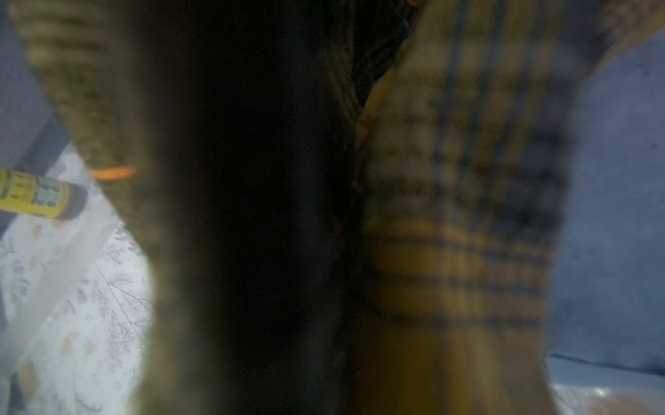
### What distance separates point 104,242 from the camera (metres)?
~0.258m

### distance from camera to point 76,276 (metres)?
~0.261m

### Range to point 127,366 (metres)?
~0.211m

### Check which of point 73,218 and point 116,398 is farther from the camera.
point 73,218

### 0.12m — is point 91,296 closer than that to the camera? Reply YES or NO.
NO

